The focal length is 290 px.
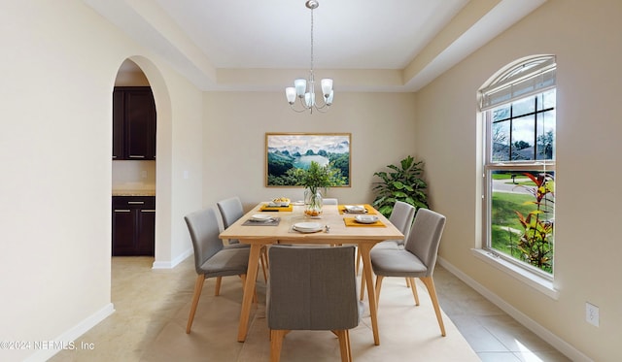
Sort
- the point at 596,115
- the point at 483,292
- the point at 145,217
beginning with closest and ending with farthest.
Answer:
the point at 596,115, the point at 483,292, the point at 145,217

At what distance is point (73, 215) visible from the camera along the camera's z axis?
210cm

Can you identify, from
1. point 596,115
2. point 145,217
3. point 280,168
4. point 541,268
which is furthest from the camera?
point 280,168

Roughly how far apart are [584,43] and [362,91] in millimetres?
2949

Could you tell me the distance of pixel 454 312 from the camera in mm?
2518

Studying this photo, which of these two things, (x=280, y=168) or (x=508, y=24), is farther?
(x=280, y=168)

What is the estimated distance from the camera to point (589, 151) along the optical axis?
1.80 m

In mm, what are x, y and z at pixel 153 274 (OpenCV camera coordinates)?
(-1848, 1092, 3379)

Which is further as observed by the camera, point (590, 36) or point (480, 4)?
point (480, 4)

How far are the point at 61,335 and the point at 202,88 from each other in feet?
11.5

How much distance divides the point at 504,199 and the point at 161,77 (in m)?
3.87

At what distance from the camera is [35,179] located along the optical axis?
1786 millimetres

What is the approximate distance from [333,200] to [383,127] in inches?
62.4

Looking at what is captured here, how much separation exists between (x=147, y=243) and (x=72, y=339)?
1.93 meters

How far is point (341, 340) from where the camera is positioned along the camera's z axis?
1.66m

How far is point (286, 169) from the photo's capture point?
4.64 m

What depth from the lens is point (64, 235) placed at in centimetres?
202

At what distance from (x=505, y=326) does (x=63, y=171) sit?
348cm

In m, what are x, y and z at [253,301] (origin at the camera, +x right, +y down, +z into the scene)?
(-0.53, 1.11, 2.65)

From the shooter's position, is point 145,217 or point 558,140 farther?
point 145,217

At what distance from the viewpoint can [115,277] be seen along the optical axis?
3.26 m

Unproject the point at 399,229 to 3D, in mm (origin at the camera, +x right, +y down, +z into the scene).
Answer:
(896, 490, 2910)

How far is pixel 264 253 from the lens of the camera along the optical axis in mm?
3143
